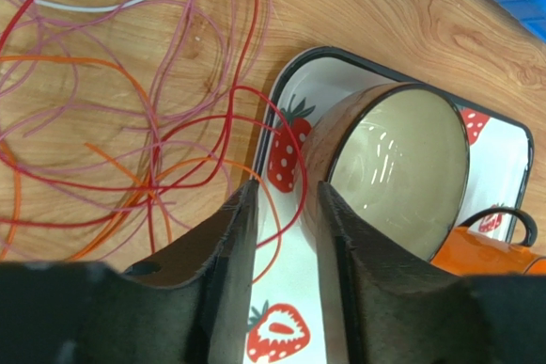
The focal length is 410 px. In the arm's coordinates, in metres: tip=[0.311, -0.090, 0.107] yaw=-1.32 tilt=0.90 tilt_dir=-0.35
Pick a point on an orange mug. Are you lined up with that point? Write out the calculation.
Orange mug: at (473, 255)
Spot straight below the gripper: (184, 147)
Gap right in the picture ~ 0.245 m
Gap up in the picture ~ -0.116 m
Picture right, in the arm's axes = (cos(yaw), sin(yaw)) = (cos(-1.32), sin(-1.32)) = (0.248, -0.969)
Picture up, in the arm's axes = (-sin(yaw), cos(yaw)) = (0.969, 0.248)
Move = gap right * picture right + gap up * picture up = 0.245 * (0.248, -0.969) + (-0.116) * (0.969, 0.248) = (-0.052, -0.266) m
Target = tip + move = (0.311, -0.090) + (-0.052, -0.266) = (0.259, -0.356) m
Distance to move = sqrt((-0.052)**2 + (-0.266)**2) = 0.271 m
Lined up (within 0.02 m)? 0.271 >= 0.02, so no
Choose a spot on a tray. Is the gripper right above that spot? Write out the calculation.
Tray: at (325, 72)
Spot straight below the gripper: (184, 147)
Gap right in the picture ~ 0.093 m
Gap up in the picture ~ 0.042 m
Picture right, in the arm's axes = (cos(yaw), sin(yaw)) = (cos(-1.32), sin(-1.32)) = (0.248, -0.969)
Picture up, in the arm's axes = (-sin(yaw), cos(yaw)) = (0.969, 0.248)
Move = gap right * picture right + gap up * picture up = 0.093 * (0.248, -0.969) + 0.042 * (0.969, 0.248) = (0.064, -0.080) m
Target = tip + move = (0.311, -0.090) + (0.064, -0.080) = (0.375, -0.170) m
Distance to move = sqrt(0.064**2 + (-0.080)**2) = 0.102 m
Lined up (within 0.02 m)? 0.102 >= 0.02, so no
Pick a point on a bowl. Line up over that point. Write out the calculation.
Bowl: at (386, 145)
Spot straight below the gripper: (184, 147)
Gap right in the picture ~ 0.137 m
Gap up in the picture ~ -0.008 m
Picture right, in the arm's axes = (cos(yaw), sin(yaw)) = (cos(-1.32), sin(-1.32)) = (0.248, -0.969)
Picture up, in the arm's axes = (-sin(yaw), cos(yaw)) = (0.969, 0.248)
Move = gap right * picture right + gap up * picture up = 0.137 * (0.248, -0.969) + (-0.008) * (0.969, 0.248) = (0.026, -0.135) m
Target = tip + move = (0.311, -0.090) + (0.026, -0.135) = (0.337, -0.225) m
Distance to move = sqrt(0.026**2 + (-0.135)**2) = 0.137 m
Already lined up (within 0.02 m)? 0.137 >= 0.02, so no
